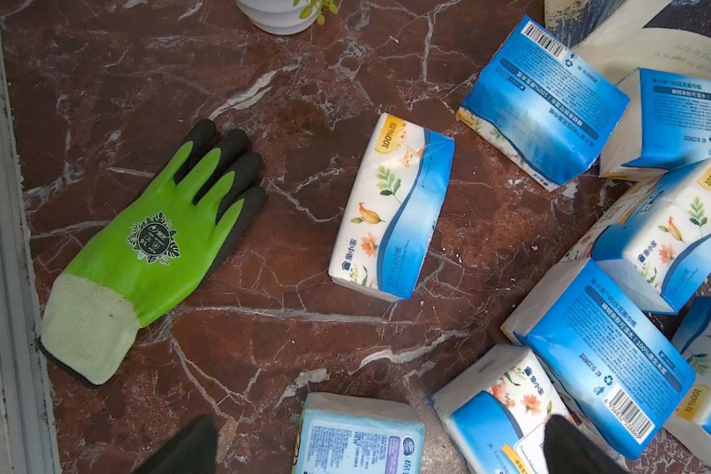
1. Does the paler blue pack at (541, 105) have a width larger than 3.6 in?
Yes.
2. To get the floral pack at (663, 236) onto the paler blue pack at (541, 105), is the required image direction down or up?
up
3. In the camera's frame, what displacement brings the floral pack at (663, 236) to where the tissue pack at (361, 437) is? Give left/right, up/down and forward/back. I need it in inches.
left 10.0 / down 5.8 / back 0.9
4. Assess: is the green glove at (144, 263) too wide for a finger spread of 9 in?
No.
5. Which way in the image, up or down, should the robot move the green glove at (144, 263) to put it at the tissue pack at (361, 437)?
down
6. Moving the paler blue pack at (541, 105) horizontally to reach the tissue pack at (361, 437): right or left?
left
